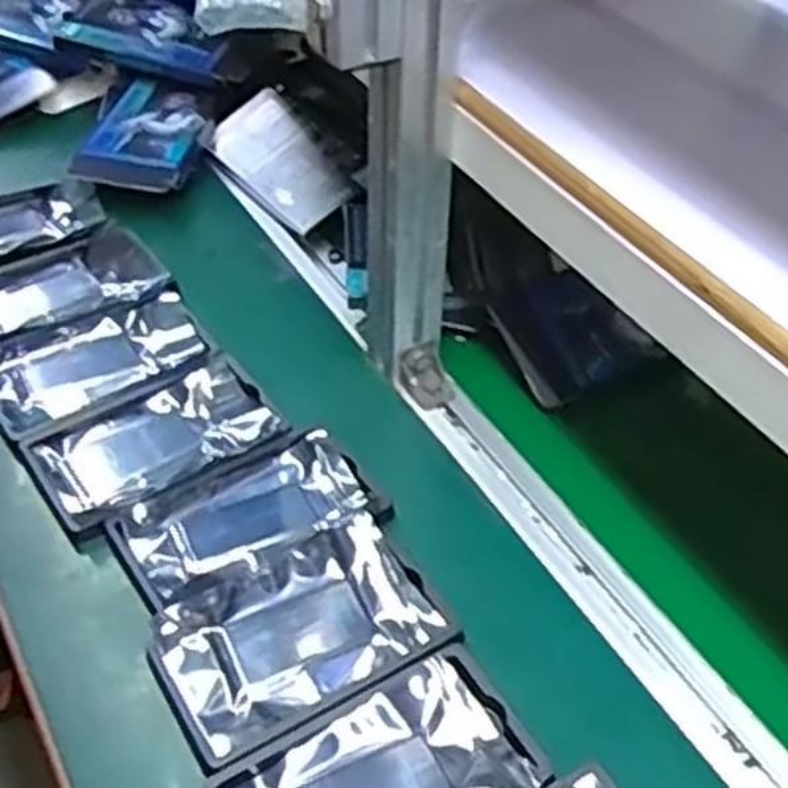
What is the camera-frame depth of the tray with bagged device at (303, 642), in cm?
56.8
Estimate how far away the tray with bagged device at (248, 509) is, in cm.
63.1
